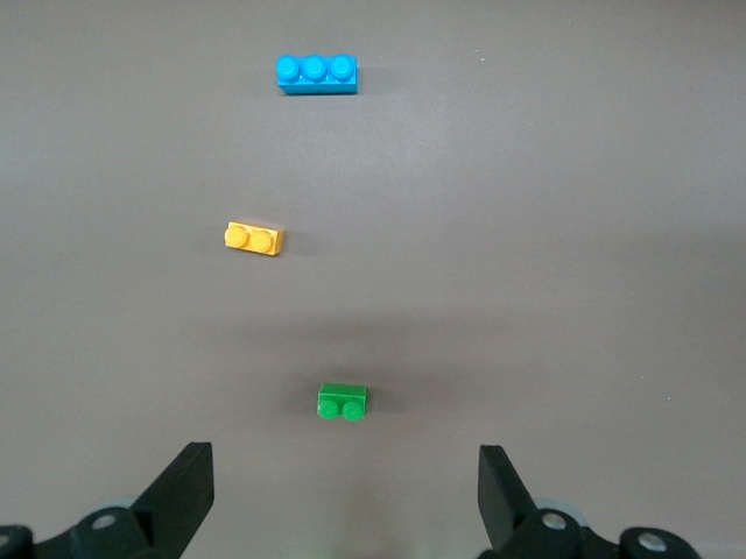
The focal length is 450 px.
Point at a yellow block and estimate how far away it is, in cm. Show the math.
Location: (254, 238)
Edge pixels: (225, 233), (283, 244)
Apparent size = √((283 - 225)² + (244 - 233)²) = 59 px
Actual size ≈ 7.1 cm
Depth = focal length · actual size / apparent size = 450 · 7.1 / 59 = 54.2 cm
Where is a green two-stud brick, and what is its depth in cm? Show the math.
Location: (343, 402)
Edge pixels: (317, 400), (366, 403)
Apparent size = √((366 - 317)² + (403 - 400)²) = 49 px
Actual size ≈ 6.4 cm
Depth = focal length · actual size / apparent size = 450 · 6.4 / 49 = 58.8 cm
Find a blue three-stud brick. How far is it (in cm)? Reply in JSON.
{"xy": [316, 73], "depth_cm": 52.5}
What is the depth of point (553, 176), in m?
0.59
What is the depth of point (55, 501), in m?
0.67
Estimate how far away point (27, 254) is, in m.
0.61
